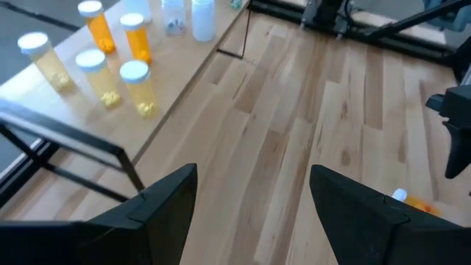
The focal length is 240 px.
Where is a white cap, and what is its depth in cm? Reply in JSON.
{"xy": [135, 73], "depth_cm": 22.4}
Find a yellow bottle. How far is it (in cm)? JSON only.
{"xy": [97, 17], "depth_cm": 28.7}
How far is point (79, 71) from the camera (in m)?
0.301
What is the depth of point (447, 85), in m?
0.592
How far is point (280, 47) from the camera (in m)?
0.615
